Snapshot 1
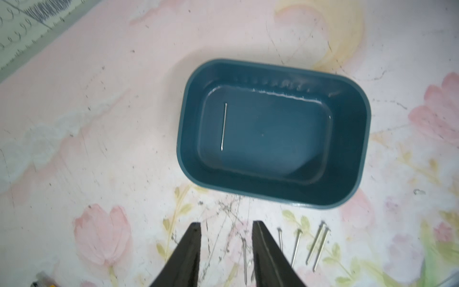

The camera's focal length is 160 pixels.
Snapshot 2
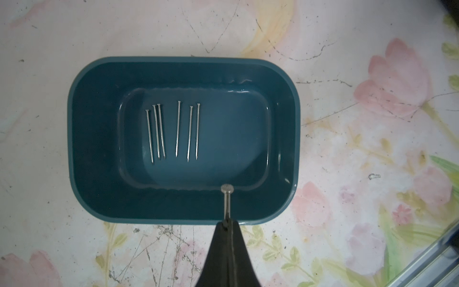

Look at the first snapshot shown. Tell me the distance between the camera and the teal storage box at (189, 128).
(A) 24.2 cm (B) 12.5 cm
A
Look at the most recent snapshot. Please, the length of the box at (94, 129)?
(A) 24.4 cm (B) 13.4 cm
A
